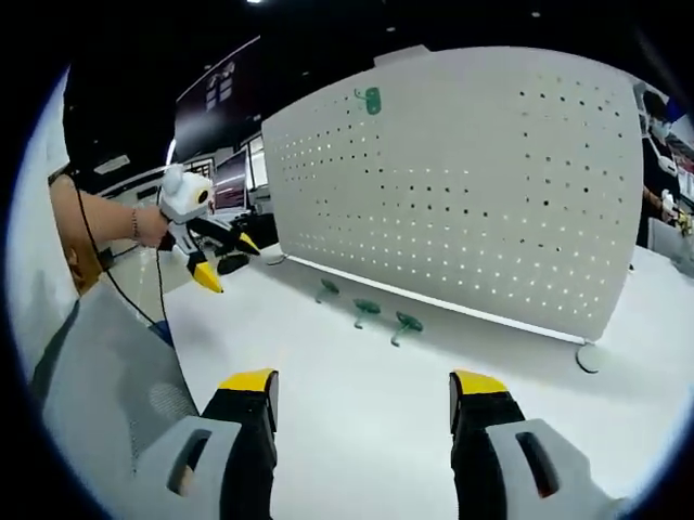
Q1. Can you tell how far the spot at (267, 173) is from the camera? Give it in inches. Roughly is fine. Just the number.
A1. 20

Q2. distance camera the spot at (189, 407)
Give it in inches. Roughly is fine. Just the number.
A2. 7

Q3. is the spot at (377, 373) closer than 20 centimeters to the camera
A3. no

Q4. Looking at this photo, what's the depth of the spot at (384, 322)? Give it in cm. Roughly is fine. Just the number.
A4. 32

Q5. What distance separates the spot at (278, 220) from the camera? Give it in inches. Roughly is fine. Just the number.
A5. 22

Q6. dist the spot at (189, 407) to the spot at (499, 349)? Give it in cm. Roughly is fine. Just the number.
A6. 41

